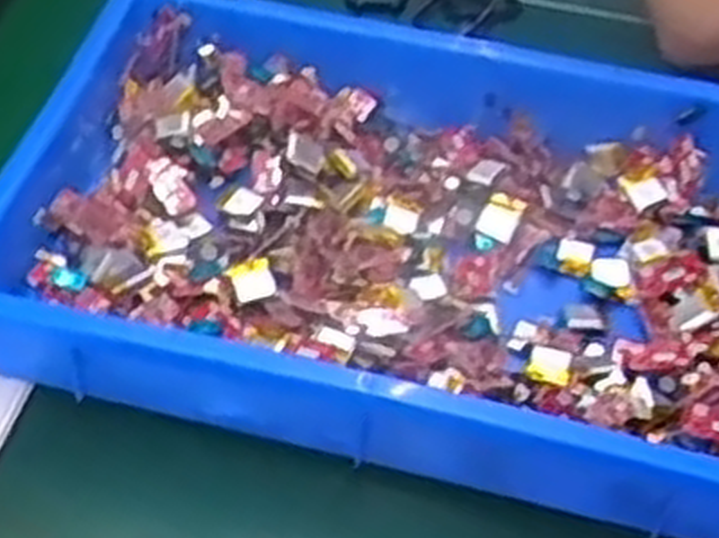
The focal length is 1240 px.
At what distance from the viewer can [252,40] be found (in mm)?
648

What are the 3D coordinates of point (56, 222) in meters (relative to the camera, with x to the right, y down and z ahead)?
(-0.142, -0.022, 0.577)

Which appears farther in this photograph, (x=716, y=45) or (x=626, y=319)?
(x=716, y=45)

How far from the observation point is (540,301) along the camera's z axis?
59.9 cm

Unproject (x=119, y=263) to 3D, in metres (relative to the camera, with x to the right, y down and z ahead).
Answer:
(-0.110, -0.003, 0.566)

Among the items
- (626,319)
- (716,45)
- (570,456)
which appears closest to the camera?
(570,456)

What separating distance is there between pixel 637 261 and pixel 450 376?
13.0cm

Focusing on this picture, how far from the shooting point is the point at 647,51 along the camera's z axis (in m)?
0.776

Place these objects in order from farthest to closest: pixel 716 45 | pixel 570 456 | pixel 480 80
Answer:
pixel 716 45, pixel 480 80, pixel 570 456

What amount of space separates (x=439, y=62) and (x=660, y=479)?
0.873 ft

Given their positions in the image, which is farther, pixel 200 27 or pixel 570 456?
pixel 200 27

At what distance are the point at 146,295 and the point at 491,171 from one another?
0.638 ft

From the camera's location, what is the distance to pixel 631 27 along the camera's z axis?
2.542 feet

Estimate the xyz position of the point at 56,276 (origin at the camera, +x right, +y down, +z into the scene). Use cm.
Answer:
(-13.8, 0.3, 55.7)

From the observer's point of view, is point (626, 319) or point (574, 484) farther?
point (626, 319)

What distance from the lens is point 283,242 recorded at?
0.574 m

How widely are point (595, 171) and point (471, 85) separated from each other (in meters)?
0.079

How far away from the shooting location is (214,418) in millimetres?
527

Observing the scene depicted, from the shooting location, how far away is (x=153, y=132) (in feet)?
2.050

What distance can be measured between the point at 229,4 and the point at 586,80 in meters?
0.187

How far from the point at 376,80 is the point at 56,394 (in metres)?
0.249

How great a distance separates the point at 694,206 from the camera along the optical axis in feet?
2.120

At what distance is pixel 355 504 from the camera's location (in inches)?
20.34
